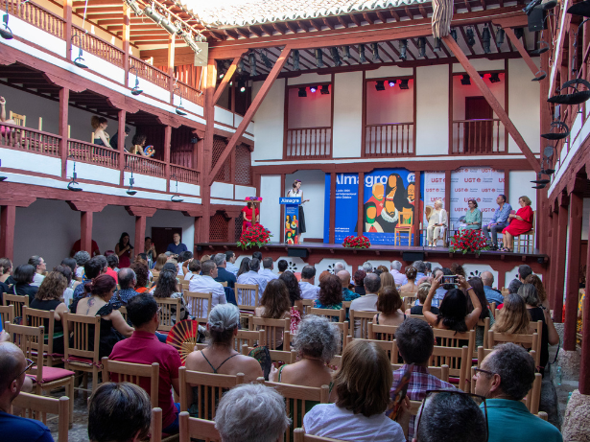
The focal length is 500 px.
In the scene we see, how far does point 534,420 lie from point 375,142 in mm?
14035

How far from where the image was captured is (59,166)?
9.91 metres

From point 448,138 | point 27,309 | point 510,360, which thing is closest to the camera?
point 510,360

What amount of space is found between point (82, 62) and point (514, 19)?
946 cm

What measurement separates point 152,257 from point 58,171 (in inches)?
156

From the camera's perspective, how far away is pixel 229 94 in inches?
654

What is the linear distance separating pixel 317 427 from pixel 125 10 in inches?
462

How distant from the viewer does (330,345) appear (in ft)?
8.73

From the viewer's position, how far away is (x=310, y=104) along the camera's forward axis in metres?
17.2

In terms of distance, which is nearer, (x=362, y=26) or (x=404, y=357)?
(x=404, y=357)

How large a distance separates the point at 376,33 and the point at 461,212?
222 inches

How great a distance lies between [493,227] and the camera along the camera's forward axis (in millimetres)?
11262

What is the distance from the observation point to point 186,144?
49.3 feet

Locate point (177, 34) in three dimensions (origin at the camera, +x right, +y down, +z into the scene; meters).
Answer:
(-2.79, -4.46, 12.06)

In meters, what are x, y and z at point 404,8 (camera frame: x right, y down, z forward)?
(2.60, -5.05, 11.86)

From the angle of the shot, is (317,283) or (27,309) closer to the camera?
(27,309)

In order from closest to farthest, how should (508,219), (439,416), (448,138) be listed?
(439,416) → (508,219) → (448,138)

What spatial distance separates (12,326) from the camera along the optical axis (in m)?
3.53

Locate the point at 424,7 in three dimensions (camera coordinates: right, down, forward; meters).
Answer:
(3.07, -5.06, 11.81)

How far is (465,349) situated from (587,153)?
263 cm

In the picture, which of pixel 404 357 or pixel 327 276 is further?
pixel 327 276

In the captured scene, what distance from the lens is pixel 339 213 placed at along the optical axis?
16002 millimetres

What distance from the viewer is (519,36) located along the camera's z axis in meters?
12.2
